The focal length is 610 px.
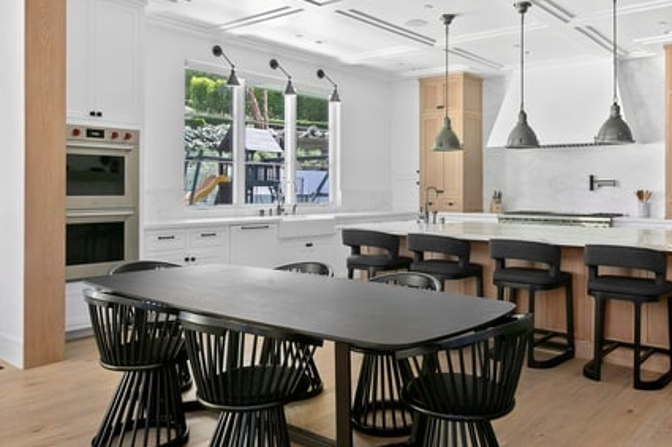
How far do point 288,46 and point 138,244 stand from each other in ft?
9.60

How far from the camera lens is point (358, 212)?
26.6 ft

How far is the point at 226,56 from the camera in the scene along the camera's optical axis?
6.64 metres

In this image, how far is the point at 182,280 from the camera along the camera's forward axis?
3.36 m

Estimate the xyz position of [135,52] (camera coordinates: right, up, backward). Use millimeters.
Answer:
(-1667, 1450, -5344)

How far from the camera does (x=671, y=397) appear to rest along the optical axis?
335 centimetres

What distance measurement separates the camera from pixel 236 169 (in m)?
6.89

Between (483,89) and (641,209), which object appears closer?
(641,209)

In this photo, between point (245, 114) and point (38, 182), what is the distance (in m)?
3.11

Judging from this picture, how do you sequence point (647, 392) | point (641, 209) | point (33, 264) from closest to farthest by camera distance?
point (647, 392)
point (33, 264)
point (641, 209)

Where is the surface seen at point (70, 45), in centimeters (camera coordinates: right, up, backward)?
(-202, 139, -495)

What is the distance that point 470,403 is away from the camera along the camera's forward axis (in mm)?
2229

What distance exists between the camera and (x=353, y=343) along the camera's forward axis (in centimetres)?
202

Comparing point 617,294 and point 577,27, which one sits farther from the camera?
point 577,27

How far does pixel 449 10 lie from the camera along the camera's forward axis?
17.4ft

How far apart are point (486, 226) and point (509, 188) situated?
3098 mm

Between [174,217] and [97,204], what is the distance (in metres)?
1.19

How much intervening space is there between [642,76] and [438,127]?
2625 millimetres

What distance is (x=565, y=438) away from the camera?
113 inches

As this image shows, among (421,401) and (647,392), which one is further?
(647,392)

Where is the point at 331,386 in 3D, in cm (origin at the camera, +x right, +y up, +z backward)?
(-1, -97, -377)

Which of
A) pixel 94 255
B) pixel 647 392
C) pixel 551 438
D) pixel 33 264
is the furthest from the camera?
pixel 94 255

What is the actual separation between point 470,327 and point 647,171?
18.6 ft
